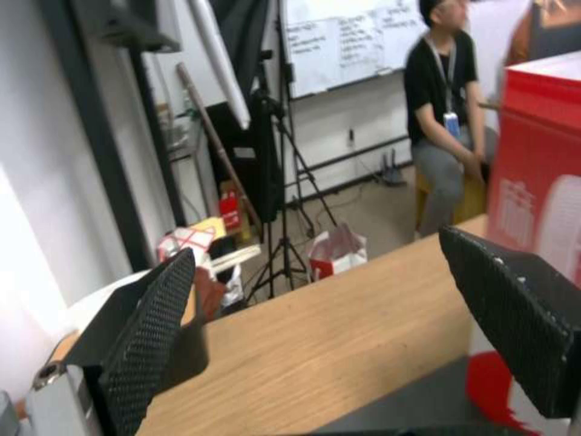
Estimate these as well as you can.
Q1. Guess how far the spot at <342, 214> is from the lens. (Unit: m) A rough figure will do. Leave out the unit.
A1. 2.50

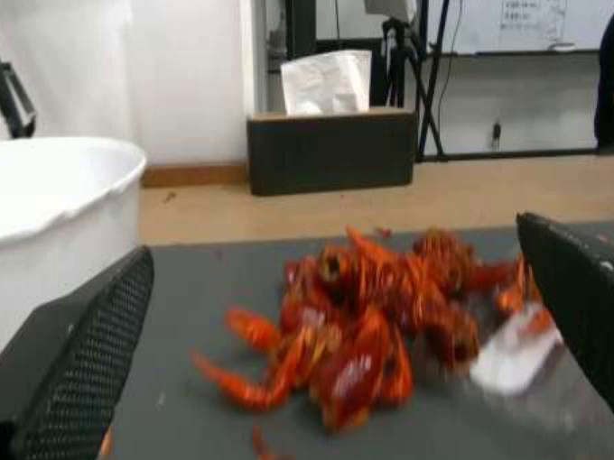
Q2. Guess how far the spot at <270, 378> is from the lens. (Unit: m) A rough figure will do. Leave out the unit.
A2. 0.26

